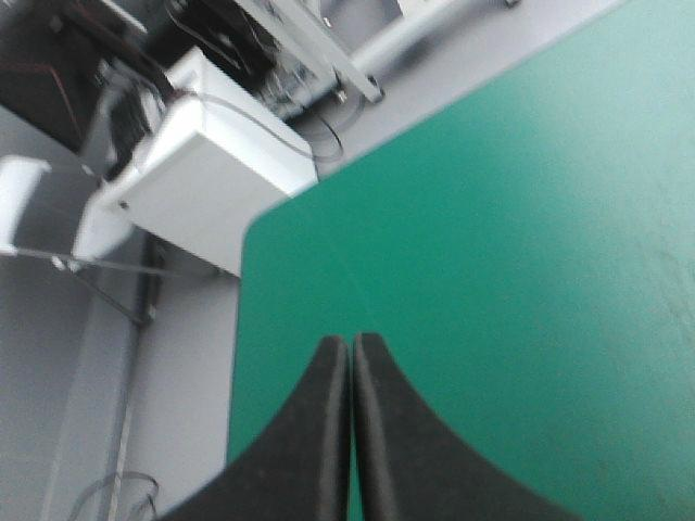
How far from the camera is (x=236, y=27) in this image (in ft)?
5.664

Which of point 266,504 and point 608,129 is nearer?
point 266,504

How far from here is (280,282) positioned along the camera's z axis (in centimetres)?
56.4

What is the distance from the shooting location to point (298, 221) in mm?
594

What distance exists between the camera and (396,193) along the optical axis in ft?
1.701

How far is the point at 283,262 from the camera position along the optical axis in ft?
1.892

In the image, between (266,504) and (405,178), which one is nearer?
(266,504)

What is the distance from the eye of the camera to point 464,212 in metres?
0.457

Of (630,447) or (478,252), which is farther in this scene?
(478,252)

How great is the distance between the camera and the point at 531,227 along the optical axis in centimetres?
41.0

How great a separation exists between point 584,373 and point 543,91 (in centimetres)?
24.7

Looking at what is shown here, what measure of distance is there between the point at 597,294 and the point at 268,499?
344 mm

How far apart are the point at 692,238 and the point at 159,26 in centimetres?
165.6

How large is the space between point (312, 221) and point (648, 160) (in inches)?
12.58

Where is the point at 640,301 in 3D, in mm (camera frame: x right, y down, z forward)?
(186, 42, 339)

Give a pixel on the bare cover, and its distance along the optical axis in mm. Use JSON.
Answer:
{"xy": [521, 272], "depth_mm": 397}

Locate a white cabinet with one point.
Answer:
(207, 163)

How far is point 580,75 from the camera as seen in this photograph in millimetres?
450

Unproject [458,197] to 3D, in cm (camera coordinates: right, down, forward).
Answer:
(10.1, -3.2, 46.8)
